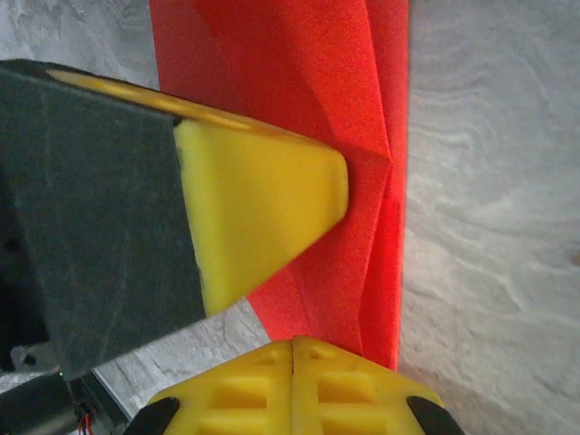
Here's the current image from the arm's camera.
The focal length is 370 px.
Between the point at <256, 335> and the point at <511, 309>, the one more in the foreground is the point at <511, 309>.
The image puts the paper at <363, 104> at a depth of 7.8 cm.
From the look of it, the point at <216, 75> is 11.1 cm from the camera.
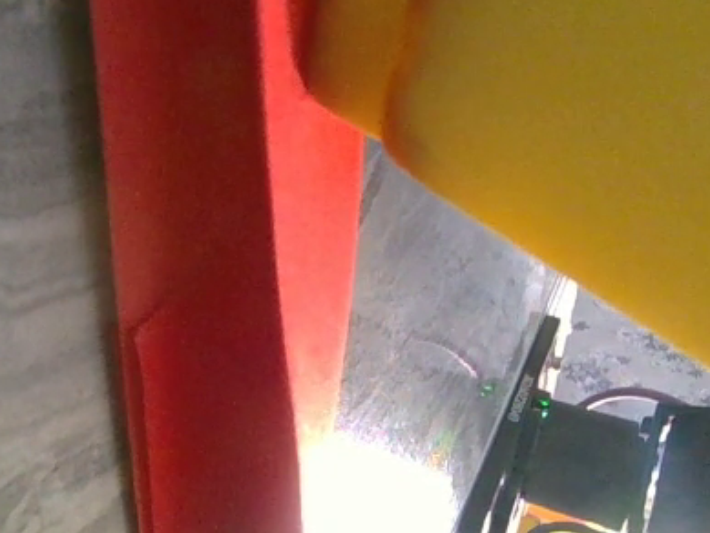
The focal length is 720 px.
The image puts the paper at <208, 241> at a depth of 6.2 cm.
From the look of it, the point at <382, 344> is 14.1 cm from the camera.
